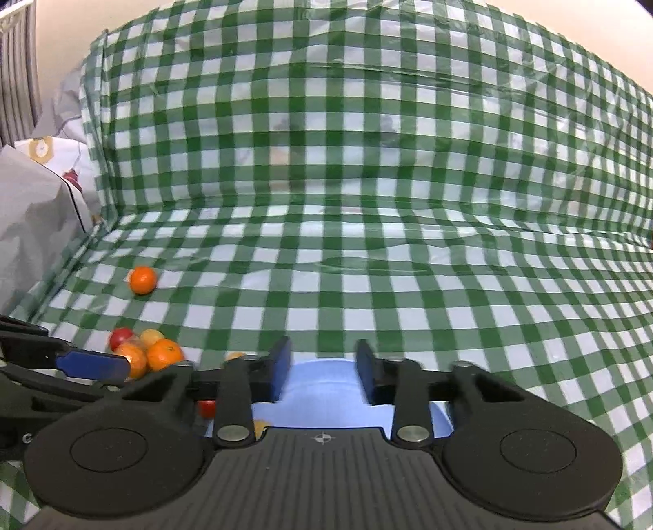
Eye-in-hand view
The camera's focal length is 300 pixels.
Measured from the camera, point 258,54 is 41 cm away.
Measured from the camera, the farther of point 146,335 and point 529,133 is point 529,133.
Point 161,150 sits 47 cm from the camera.
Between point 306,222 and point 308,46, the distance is 30 cm.
